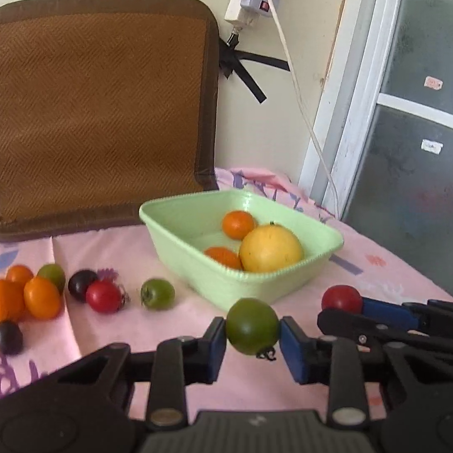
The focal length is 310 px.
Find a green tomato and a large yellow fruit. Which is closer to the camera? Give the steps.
Green tomato: at (251, 326), depth ≈ 14.2 cm
Large yellow fruit: at (270, 247), depth ≈ 28.5 cm
Depths: 14.2 < 28.5
Answer: green tomato
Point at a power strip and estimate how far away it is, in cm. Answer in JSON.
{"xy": [249, 4], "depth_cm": 34.9}
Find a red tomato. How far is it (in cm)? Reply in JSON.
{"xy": [104, 295], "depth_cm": 21.8}
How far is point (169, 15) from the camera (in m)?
0.339
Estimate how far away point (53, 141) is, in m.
0.340
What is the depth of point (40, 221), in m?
0.325
